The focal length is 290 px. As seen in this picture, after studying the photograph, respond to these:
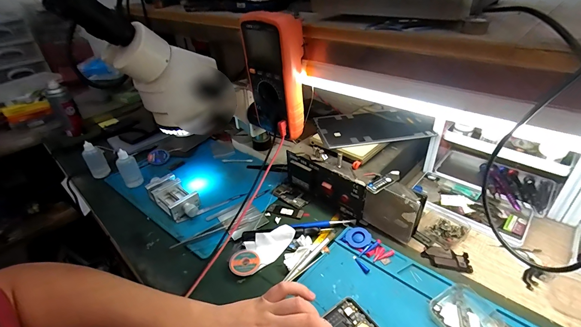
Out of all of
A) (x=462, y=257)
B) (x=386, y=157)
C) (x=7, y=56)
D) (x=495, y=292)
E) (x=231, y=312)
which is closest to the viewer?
(x=231, y=312)

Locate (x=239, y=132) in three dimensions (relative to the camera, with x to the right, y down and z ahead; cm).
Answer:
(-13.1, -8.0, 73.4)

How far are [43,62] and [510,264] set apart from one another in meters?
1.354

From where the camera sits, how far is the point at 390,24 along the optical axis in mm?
330

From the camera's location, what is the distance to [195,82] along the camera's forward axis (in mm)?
460

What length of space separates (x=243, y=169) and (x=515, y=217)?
506 millimetres

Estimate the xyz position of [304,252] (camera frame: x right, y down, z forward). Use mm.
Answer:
(20, 132, 424)

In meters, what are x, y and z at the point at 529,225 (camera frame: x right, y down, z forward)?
(0.379, 0.098, 0.454)

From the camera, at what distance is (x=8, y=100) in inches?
31.63

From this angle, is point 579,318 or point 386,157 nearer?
point 579,318

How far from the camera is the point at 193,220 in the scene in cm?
51.5

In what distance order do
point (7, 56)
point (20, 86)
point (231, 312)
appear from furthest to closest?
point (7, 56) > point (20, 86) > point (231, 312)

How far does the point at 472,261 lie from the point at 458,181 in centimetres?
19.4

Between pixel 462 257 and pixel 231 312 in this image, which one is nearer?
pixel 231 312

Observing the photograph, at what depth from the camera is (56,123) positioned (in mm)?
762

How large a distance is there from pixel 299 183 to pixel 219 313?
0.268 m

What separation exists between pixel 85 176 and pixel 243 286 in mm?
475

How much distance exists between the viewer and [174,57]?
41.4cm

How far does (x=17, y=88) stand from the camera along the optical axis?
31.31 inches

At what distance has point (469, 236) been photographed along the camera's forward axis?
1.484ft

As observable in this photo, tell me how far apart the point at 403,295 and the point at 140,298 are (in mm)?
324

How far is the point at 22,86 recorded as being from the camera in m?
0.779

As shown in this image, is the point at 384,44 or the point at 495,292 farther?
the point at 495,292
